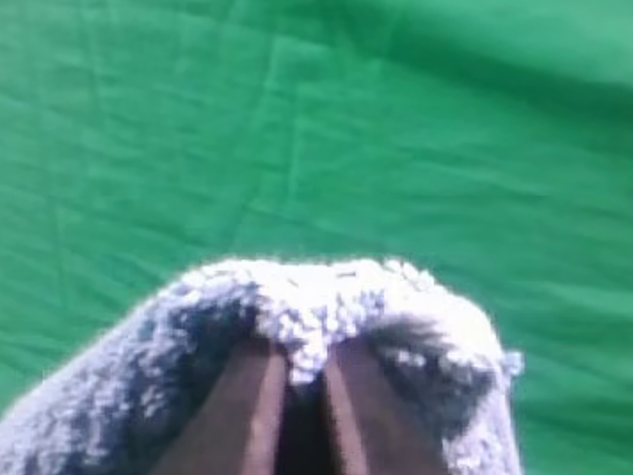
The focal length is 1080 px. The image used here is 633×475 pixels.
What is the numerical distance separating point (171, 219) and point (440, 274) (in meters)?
0.109

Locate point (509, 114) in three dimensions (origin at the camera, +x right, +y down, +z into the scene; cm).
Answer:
(6.4, -4.1, 35.9)

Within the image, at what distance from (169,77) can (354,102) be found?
0.234ft

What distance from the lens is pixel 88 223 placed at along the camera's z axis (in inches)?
17.38

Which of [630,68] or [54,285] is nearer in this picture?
[630,68]

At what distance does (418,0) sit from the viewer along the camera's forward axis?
1.150ft

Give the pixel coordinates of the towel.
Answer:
(317,301)

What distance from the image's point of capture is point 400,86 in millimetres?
367

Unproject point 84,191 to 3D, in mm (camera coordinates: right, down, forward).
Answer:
(-94, -19, 435)

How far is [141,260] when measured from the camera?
0.441 metres

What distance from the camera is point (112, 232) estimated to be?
43.9cm

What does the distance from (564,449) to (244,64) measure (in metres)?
0.186

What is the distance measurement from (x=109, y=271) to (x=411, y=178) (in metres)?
0.142

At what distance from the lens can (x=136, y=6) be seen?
38.5 centimetres

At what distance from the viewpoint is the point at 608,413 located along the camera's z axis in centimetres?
39.8

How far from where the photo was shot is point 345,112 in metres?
0.379
